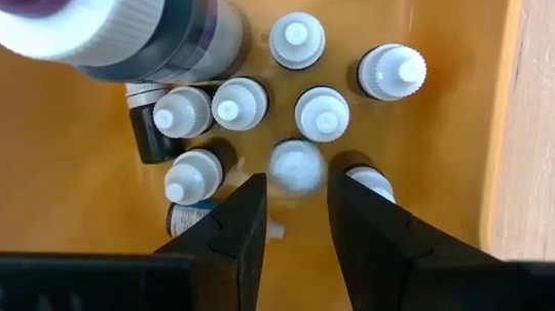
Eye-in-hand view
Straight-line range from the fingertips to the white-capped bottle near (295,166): 8 millimeters.
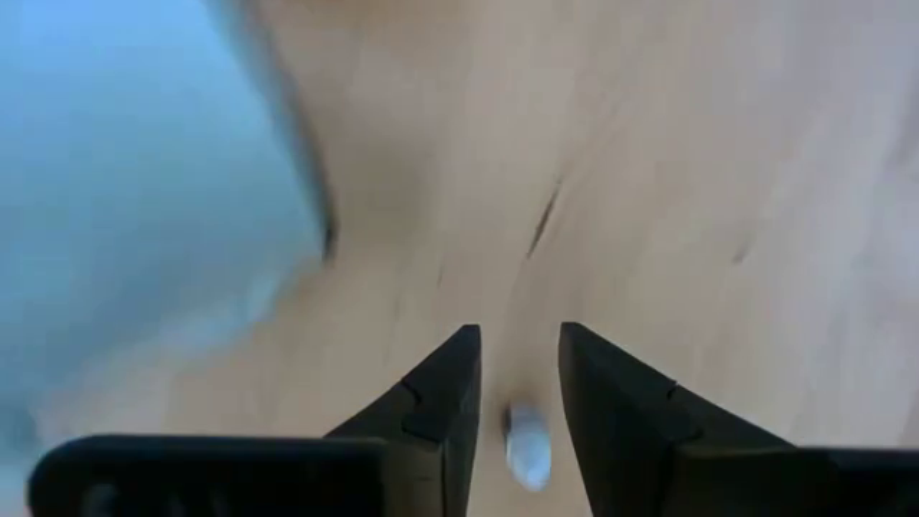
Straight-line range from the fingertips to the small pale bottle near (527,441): 129 millimeters.
